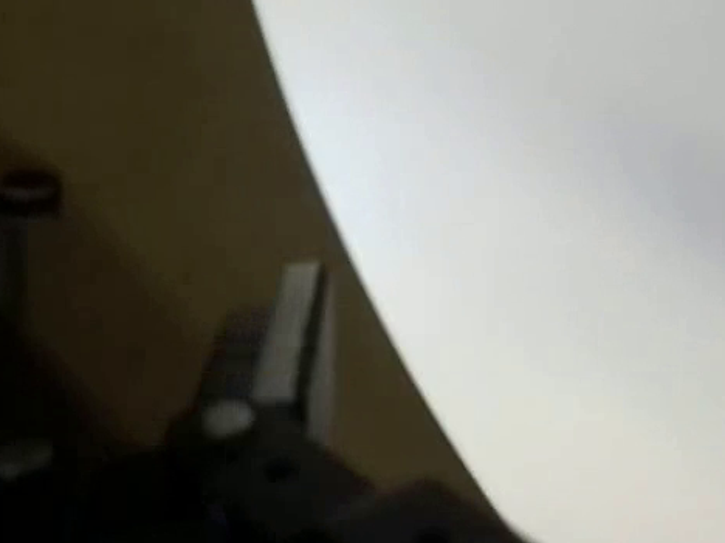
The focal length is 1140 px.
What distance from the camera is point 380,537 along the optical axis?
0.308ft

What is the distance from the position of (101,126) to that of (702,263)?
108.8cm

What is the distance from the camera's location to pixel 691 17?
0.272 meters

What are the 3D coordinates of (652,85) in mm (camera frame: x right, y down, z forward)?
(74, -47, 283)

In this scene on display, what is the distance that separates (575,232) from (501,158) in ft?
0.094

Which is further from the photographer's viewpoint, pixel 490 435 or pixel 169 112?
pixel 169 112

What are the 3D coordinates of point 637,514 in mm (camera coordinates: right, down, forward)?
(81, 71, 334)

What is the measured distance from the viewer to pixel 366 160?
1.069 ft

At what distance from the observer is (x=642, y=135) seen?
0.289 m

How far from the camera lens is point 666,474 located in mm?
325

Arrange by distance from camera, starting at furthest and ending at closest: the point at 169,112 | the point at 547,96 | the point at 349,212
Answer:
the point at 169,112 > the point at 349,212 > the point at 547,96

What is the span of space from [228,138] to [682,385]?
970mm

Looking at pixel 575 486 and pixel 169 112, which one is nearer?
pixel 575 486

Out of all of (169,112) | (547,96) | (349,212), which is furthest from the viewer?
(169,112)

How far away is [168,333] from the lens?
1.376 meters

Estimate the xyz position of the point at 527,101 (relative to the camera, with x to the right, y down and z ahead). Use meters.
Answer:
(0.044, -0.045, 0.298)

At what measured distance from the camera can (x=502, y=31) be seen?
0.294 meters

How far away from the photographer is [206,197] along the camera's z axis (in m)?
1.278

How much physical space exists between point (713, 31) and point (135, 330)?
3.883ft

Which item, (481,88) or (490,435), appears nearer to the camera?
(481,88)

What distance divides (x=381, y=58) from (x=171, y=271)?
3.454ft

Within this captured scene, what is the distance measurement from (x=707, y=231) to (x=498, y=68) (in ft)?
0.229

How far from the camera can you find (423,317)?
0.338 meters
